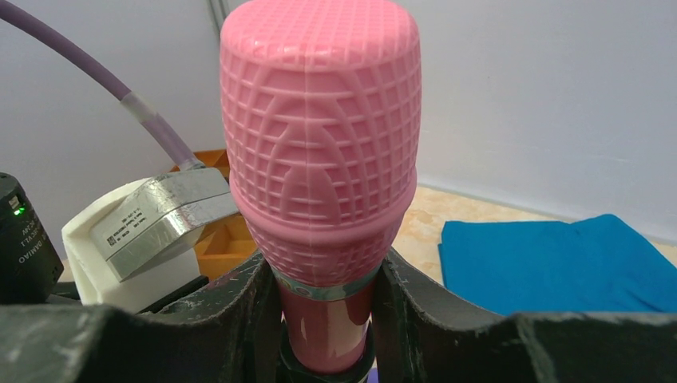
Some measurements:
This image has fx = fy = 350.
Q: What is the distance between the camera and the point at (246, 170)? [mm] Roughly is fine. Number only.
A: 64
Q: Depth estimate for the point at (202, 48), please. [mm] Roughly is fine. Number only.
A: 724
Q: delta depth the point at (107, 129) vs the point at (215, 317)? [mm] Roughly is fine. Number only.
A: 549
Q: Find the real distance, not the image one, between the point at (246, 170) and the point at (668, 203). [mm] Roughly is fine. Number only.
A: 592
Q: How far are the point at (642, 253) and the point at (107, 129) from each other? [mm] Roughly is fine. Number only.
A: 806
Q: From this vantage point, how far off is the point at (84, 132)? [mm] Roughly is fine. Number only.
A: 587
